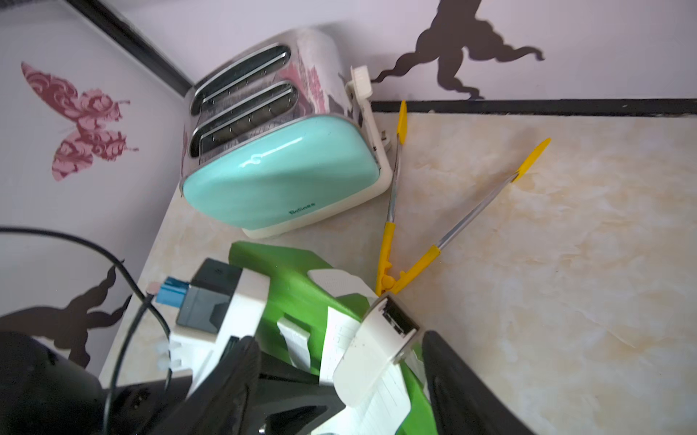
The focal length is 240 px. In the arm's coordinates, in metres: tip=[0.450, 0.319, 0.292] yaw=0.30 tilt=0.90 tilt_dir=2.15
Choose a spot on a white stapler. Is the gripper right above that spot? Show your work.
White stapler: pixel (376, 350)
Spot straight below the gripper: (369, 340)
Gap right in the picture: about 0.003 m
Gap up in the picture: about -0.004 m
Picture right, in the arm's axes = (cos(yaw), sin(yaw)) = (cos(0.30), sin(0.30)) = (0.955, 0.296)
Picture up, in the arm's axes = (-sin(yaw), cos(yaw)) = (-0.296, 0.955)
Move = gap right * picture right + gap up * picture up = 0.003 * (0.955, 0.296) + (-0.004) * (-0.296, 0.955) = (0.004, -0.003) m
Goal = tip + move = (0.450, 0.319) + (0.004, -0.003) = (0.454, 0.316) m
Distance to move = sqrt(0.004^2 + (-0.003)^2) = 0.005 m
Lined up (within 0.02 m)? 0.005 < 0.02, so yes
